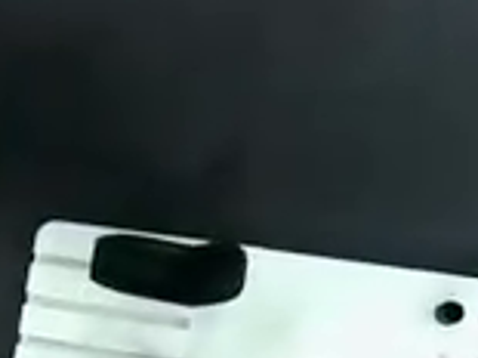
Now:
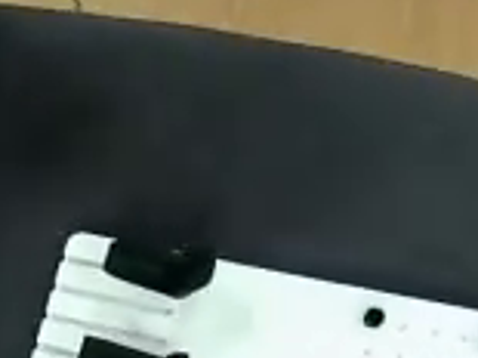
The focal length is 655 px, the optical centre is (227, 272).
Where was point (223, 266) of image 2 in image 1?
[255, 256]
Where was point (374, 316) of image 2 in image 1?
[450, 310]
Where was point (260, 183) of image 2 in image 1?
[286, 138]
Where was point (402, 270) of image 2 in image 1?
[470, 245]
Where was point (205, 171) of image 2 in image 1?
[212, 125]
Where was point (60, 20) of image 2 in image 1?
out of view
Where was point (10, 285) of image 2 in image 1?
out of view
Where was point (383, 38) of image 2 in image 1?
out of view
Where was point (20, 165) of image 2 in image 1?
out of view
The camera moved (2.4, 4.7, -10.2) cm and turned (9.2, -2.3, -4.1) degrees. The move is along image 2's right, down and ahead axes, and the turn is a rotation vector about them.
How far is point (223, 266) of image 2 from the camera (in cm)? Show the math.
In image 1: (255, 256)
Lens distortion: small
Without the rotation = (255, 256) rotated by (-9.2, 2.3, 4.1) degrees = (279, 365)
Disparity in y = 365 - 266 = 99 px
Pixels from centre = 365 - 272 = 93 px
Depth = (focal length × move down - pixels from centre × move ahead) / disparity = (655 × 4.7 - 93 × (-10.2)) / 99 = (3078.5 - (-948.6)) / 99 = 4027.1 / 99 = 40.7 cm
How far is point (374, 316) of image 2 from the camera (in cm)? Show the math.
In image 1: (450, 310)
Lens distortion: too large to triangulate
Depth by eye ≈ 38.1 cm
